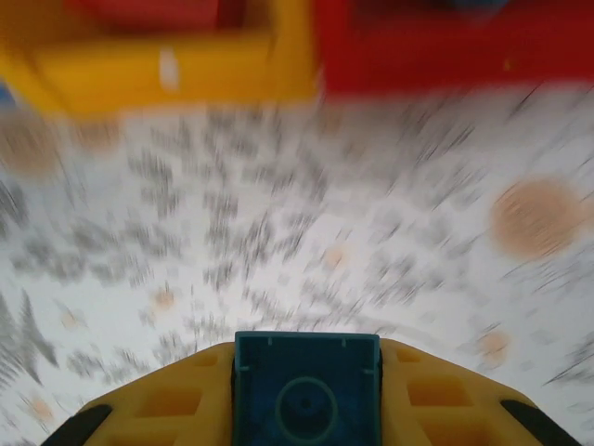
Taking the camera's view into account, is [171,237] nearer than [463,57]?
No

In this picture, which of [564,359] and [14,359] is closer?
[564,359]

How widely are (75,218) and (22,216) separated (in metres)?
0.032

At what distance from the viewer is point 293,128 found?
6.83 inches

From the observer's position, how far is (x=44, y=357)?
22.0cm

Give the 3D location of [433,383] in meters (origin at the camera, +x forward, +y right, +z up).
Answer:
(0.068, 0.026, -0.030)

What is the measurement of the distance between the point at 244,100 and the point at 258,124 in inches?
1.16

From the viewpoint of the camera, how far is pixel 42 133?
18.9 centimetres

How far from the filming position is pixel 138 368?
213 millimetres

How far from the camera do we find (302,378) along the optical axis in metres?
0.070

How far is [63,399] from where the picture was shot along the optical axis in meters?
0.225

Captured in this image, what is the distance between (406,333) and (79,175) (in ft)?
0.630

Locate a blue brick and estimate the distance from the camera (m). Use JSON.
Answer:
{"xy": [307, 389], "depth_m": 0.070}

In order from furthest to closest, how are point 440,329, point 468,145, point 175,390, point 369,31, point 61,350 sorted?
1. point 61,350
2. point 440,329
3. point 468,145
4. point 369,31
5. point 175,390

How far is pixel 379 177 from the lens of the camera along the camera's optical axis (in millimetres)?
174

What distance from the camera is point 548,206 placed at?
168 mm

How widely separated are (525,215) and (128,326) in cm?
21.9

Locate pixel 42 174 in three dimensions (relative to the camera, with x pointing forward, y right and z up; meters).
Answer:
(0.194, -0.139, 0.026)
